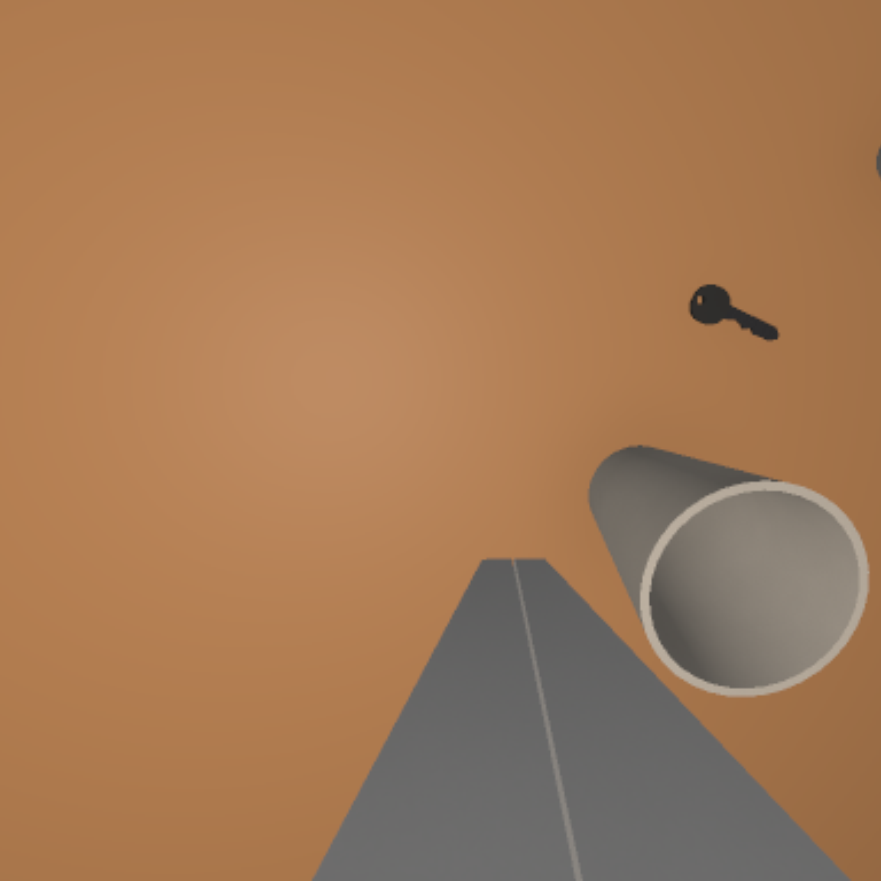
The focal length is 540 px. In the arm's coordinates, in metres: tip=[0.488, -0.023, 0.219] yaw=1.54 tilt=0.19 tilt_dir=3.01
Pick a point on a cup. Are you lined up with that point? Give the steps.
Cup: at (730, 567)
Where the gripper would land: (481, 443)
Gap right in the image ≈ 0.103 m
Gap up in the image ≈ -0.045 m
Image right, in the arm's axes = (cos(yaw), sin(yaw)) = (cos(1.54), sin(1.54)) = (0.031, 1.000)
Image up, in the arm's axes = (-sin(yaw), cos(yaw)) = (-1.000, 0.031)
Move = gap right · image right + gap up · image up = 0.103 · (0.031, 1.000) + (-0.045) · (-1.000, 0.031) = (0.048, 0.102) m
New position = tip + move = (0.488, -0.023) + (0.048, 0.102) = (0.536, 0.079) m
Length of the move = √(0.048² + 0.102²) = 0.113 m
Lined up (within 0.02 m)? 0.113 ≥ 0.02, so no
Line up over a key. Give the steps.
Key: at (721, 310)
Where the gripper would land: (481, 443)
Gap right in the image ≈ 0.117 m
Gap up in the image ≈ 0.066 m
Image right, in the arm's axes = (cos(yaw), sin(yaw)) = (cos(1.54), sin(1.54)) = (0.031, 1.000)
Image up, in the arm's axes = (-sin(yaw), cos(yaw)) = (-1.000, 0.031)
Move = gap right · image right + gap up · image up = 0.117 · (0.031, 1.000) + 0.066 · (-1.000, 0.031) = (-0.062, 0.119) m
New position = tip + move = (0.488, -0.023) + (-0.062, 0.119) = (0.426, 0.096) m
Length of the move = √((-0.062)² + 0.119²) = 0.134 m
Lined up before moving (within 0.02 m)? 0.134 ≥ 0.02, so no
